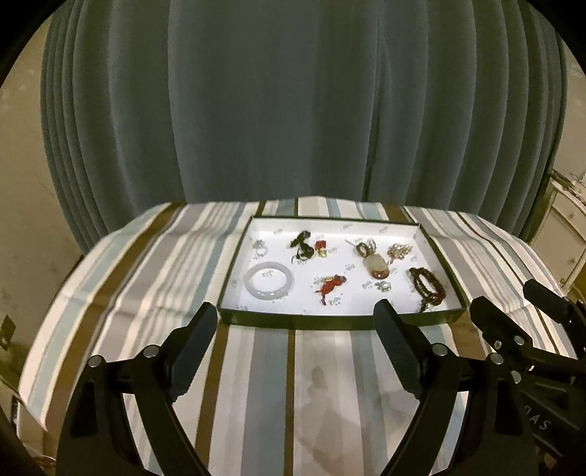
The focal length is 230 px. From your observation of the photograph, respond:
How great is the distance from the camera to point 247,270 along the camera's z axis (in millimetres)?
343

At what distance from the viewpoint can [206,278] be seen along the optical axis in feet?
1.082

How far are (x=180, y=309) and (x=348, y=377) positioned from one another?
0.773 feet

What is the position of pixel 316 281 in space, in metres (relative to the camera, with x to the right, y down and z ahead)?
(0.032, 0.054, 0.327)

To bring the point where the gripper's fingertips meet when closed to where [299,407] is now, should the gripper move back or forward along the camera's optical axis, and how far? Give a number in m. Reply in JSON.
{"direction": "forward", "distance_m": 0.056}

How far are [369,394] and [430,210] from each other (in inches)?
20.76

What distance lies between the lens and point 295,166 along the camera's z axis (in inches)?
27.79

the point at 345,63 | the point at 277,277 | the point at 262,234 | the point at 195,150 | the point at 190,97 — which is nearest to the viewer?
the point at 277,277

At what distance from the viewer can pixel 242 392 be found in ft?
0.648

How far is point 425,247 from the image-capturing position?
36.6 centimetres

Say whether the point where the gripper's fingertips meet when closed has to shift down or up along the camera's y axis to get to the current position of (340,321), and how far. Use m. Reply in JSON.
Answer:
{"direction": "down", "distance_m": 0.053}

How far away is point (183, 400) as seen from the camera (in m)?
0.180

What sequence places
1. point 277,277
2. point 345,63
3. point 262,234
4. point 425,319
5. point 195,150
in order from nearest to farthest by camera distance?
1. point 425,319
2. point 277,277
3. point 262,234
4. point 345,63
5. point 195,150

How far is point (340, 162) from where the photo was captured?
27.19 inches

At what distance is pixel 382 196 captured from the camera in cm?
77.5

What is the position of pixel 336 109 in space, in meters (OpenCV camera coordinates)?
(0.124, -0.409, 0.582)

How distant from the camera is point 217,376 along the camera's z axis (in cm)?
21.0

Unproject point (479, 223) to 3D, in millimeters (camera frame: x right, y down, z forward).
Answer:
(551, -64, 503)

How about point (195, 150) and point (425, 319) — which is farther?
point (195, 150)

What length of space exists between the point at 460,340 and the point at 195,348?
322 millimetres

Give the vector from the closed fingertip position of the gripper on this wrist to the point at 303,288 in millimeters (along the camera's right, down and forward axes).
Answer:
(12, 27, 185)

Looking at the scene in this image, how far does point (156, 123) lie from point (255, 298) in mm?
708

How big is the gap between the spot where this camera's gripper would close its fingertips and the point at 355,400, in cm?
15.5

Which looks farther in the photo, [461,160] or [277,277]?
[461,160]

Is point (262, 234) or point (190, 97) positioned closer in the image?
point (262, 234)

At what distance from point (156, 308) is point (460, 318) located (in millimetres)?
452

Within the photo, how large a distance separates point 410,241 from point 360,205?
172 millimetres
